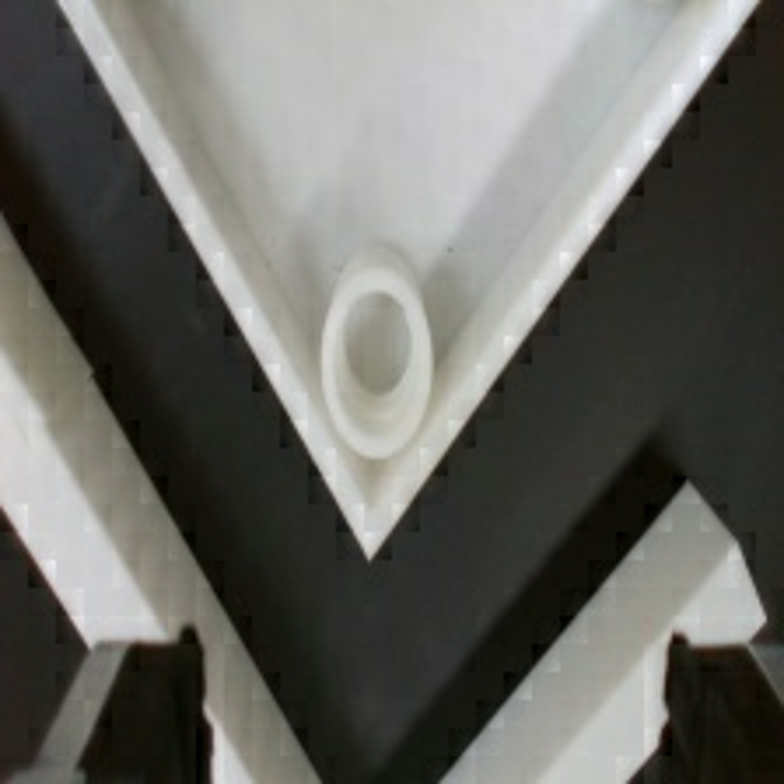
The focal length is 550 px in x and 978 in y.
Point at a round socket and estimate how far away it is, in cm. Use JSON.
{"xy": [376, 351], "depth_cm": 18.6}
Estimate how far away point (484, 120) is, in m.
0.17
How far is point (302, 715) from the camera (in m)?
0.21
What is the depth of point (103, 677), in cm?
7.6
